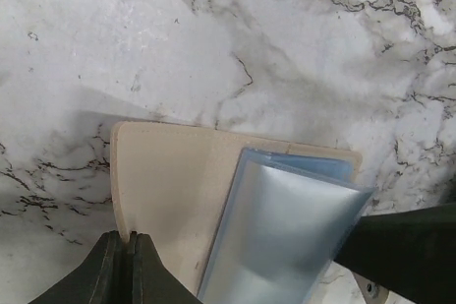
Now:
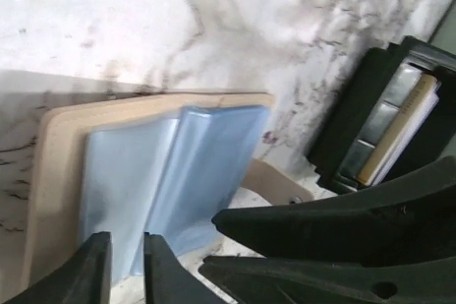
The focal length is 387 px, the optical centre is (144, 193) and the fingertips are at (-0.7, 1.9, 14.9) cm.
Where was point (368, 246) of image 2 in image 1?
out of view
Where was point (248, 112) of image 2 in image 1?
[327, 164]
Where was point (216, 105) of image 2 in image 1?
[284, 151]
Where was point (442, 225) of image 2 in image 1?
out of view
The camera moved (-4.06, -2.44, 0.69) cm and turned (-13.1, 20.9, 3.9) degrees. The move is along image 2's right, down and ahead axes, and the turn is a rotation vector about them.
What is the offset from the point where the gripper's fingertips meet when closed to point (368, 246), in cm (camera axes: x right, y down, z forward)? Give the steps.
Match in image 1: out of view, so can't triangulate
Estimated depth: about 20.1 cm
Right of the camera = (x - centre x) * depth / focal length = (368 - 144) * 20.1 / 387 = 11.6 cm
Down from the camera = (y - centre y) * depth / focal length = (246 - 193) * 20.1 / 387 = 2.8 cm
Offset = (right, down, depth) - fingertips = (11.6, 2.8, 20.1) - (-0.7, 1.9, 14.9) = (12.3, 0.9, 5.2) cm
Would closing now pinch that exact spot? no
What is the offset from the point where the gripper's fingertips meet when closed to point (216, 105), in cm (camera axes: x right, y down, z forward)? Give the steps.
Match in image 1: (284, 151)
Lens distortion: small
Without the rotation = (284, 151) rotated by (13.1, -20.9, -3.9) degrees = (134, 57)
Disparity in x = 134 - 216 = -82 px
Pixels from centre = 134 - 144 = -10 px
Depth = (focal length * move right - pixels from centre * move ahead) / disparity = (387 * (-4.06) - (-10) * 0.69) / (-82) = (-1571.22 - (-6.9)) / (-82) = -1564.32 / (-82) = 19.1 cm
Right of the camera = (x - centre x) * depth / focal length = (216 - 144) * 19.1 / 387 = 3.6 cm
Down from the camera = (y - centre y) * depth / focal length = (105 - 193) * 19.1 / 387 = -4.3 cm
Offset = (right, down, depth) - fingertips = (3.6, -4.3, 19.1) - (-0.7, 1.9, 14.9) = (4.3, -6.2, 4.2) cm
Would closing now pinch that exact spot? no
